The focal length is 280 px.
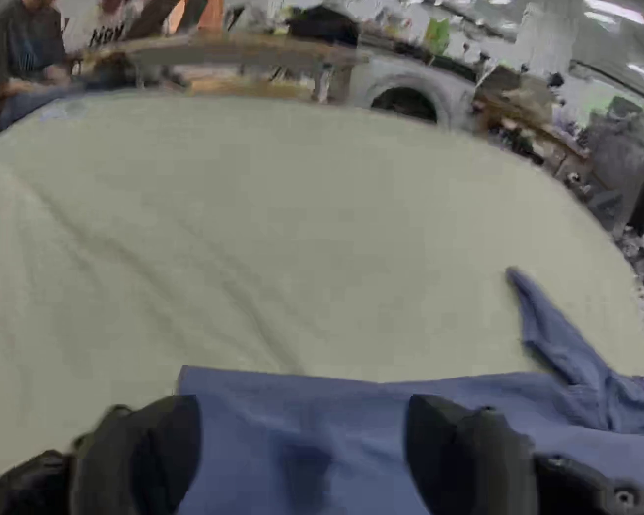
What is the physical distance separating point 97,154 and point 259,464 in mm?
471

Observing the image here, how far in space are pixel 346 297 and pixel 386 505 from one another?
0.165 m

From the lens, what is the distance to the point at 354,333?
0.707ft

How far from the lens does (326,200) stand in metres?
0.344

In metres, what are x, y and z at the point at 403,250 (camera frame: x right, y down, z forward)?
(0.091, -0.009, 0.307)

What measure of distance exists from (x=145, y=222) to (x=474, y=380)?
0.343m

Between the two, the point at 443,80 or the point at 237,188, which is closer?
the point at 237,188

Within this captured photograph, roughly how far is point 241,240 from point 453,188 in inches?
15.81

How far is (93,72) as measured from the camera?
71.8 cm

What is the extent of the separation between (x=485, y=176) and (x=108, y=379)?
2.501 feet

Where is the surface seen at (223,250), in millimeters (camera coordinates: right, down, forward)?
(-90, -7, 246)

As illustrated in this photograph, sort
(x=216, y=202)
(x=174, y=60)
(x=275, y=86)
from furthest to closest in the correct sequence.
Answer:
(x=275, y=86) → (x=174, y=60) → (x=216, y=202)

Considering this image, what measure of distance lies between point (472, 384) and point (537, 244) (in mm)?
376

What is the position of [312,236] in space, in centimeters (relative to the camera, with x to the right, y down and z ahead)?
(-1.0, -2.2, 28.9)

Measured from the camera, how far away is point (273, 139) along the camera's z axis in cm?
45.6

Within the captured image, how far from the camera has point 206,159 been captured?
0.364 metres

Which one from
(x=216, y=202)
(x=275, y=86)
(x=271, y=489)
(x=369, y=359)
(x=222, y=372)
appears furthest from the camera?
(x=275, y=86)

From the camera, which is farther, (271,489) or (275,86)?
(275,86)

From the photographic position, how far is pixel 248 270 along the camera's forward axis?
0.237 m

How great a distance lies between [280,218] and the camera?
0.977 ft

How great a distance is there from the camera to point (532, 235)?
439 millimetres

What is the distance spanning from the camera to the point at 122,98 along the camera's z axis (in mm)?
564

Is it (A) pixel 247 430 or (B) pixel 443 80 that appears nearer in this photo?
(A) pixel 247 430
